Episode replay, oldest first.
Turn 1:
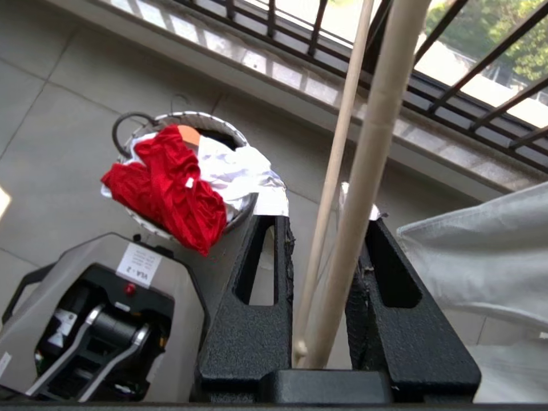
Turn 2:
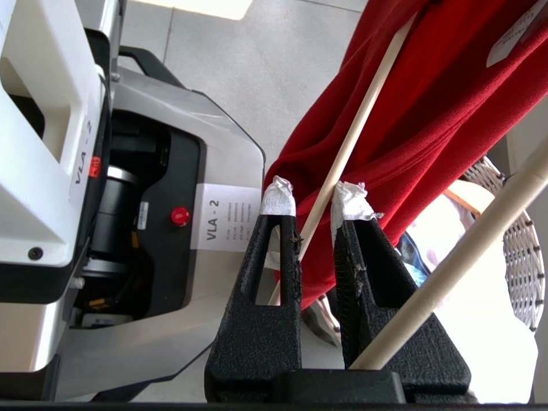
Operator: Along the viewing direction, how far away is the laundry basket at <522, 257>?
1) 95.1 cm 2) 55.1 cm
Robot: 2
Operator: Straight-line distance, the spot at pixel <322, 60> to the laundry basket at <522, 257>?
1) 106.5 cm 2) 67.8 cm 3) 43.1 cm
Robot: 2
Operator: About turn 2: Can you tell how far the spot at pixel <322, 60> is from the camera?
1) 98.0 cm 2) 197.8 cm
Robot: 1
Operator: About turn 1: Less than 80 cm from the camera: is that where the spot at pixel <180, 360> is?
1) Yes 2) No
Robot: 2
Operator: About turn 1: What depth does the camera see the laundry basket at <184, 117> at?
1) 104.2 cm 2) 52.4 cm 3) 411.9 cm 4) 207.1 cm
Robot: 1
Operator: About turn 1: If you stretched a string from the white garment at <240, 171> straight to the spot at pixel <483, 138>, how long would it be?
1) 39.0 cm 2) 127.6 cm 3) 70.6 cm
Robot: 3
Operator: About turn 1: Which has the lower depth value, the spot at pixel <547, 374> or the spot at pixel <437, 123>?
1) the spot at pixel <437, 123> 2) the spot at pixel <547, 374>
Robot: 2
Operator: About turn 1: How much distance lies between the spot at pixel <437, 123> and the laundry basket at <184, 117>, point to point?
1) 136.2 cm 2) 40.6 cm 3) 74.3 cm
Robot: 3
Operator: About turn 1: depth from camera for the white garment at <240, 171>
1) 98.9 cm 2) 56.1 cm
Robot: 1
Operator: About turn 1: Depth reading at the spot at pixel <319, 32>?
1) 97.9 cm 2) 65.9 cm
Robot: 1
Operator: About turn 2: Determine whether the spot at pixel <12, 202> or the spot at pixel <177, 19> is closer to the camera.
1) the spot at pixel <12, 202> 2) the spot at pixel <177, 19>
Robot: 1
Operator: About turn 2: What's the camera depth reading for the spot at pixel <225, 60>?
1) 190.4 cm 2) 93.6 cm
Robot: 2
